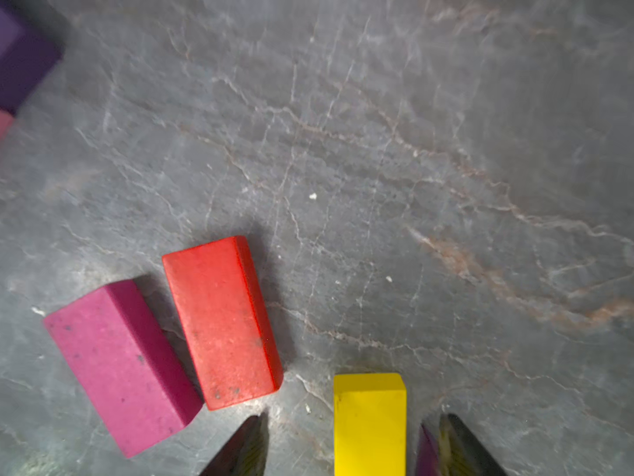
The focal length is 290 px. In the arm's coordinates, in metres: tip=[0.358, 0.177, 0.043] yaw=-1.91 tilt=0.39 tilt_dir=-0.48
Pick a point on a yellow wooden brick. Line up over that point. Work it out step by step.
Yellow wooden brick: pixel (371, 400)
Where the gripper would land: (351, 391)
Error right in the image ≈ 0.008 m
Error up in the image ≈ -0.004 m
Image right, in the arm's axes = (cos(yaw), sin(yaw)) = (cos(-1.91), sin(-1.91)) = (-0.333, -0.943)
Image up, in the arm's axes = (-sin(yaw), cos(yaw)) = (0.943, -0.333)
Move = error right × image right + error up × image up = 0.008 × (-0.333, -0.943) + (-0.004) × (0.943, -0.333) = (-0.006, -0.006) m
New position = tip + move = (0.358, 0.177) + (-0.006, -0.006) = (0.352, 0.171) m
Distance to move = √((-0.006)² + (-0.006)²) = 0.008 m
Lined up before the move (within 0.02 m)? 0.008 < 0.02, so yes
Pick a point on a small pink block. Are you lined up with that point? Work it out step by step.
Small pink block: pixel (106, 333)
Where the gripper would land: (351, 391)
Error right in the image ≈ -0.095 m
Error up in the image ≈ 0.023 m
Image right, in the arm's axes = (cos(yaw), sin(yaw)) = (cos(-1.91), sin(-1.91)) = (-0.333, -0.943)
Image up, in the arm's axes = (-sin(yaw), cos(yaw)) = (0.943, -0.333)
Move = error right × image right + error up × image up = -0.095 × (-0.333, -0.943) + 0.023 × (0.943, -0.333) = (0.053, 0.082) m
New position = tip + move = (0.358, 0.177) + (0.053, 0.082) = (0.411, 0.259) m
Distance to move = √(0.053² + 0.082²) = 0.098 m
Lined up (within 0.02 m)? 0.098 ≥ 0.02, so no
